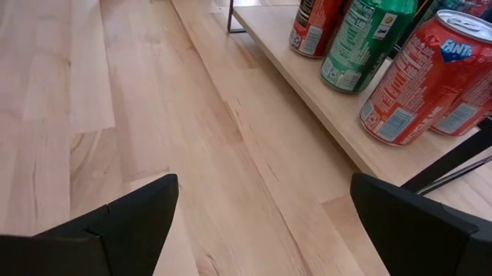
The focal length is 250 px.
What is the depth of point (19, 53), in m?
0.342
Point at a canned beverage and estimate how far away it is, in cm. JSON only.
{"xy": [470, 108], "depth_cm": 26.1}
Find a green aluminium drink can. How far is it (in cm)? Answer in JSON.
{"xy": [378, 18], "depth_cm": 24.5}
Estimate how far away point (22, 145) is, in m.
0.252
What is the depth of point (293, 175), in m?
0.282
